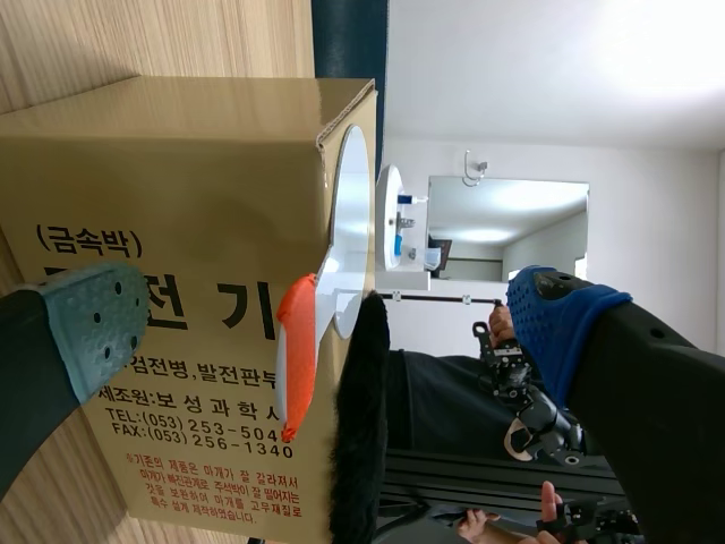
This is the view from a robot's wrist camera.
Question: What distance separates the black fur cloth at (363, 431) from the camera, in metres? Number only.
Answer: 0.153

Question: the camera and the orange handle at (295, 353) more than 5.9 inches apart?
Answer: no

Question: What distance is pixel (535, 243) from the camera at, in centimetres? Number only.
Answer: 298.9

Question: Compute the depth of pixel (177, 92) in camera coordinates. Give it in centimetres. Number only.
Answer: 16.2

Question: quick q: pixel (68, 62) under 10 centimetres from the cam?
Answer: no

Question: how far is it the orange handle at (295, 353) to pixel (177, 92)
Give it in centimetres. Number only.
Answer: 11.8

